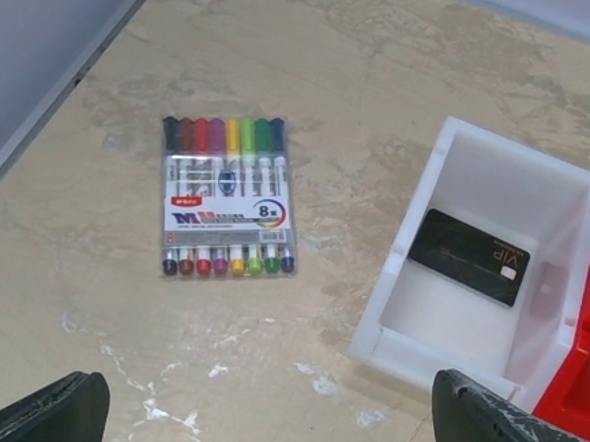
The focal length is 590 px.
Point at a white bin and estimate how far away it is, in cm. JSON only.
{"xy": [435, 328], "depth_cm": 42.6}
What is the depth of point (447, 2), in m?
0.60
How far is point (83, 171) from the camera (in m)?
0.46
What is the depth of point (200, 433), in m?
0.38
